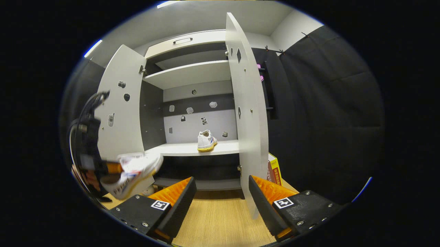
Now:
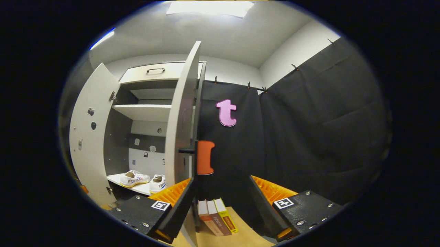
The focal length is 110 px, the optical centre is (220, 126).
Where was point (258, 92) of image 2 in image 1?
[277, 53]
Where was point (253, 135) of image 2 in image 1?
[281, 91]
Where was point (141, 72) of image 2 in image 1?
[166, 44]
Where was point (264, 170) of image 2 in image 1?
[295, 124]
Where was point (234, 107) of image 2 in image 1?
[259, 66]
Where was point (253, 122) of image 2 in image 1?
[279, 79]
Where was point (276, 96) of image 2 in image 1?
[294, 57]
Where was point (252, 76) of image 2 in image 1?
[266, 42]
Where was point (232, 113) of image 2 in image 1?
[259, 71]
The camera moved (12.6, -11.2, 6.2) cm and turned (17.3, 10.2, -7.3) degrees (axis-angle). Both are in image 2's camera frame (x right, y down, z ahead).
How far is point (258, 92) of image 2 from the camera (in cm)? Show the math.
In image 1: (277, 53)
Lens distortion: too large to triangulate
Depth ≈ 115.8 cm
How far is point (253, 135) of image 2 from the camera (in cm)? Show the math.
In image 1: (281, 91)
Lens distortion: too large to triangulate
Depth ≈ 92.8 cm
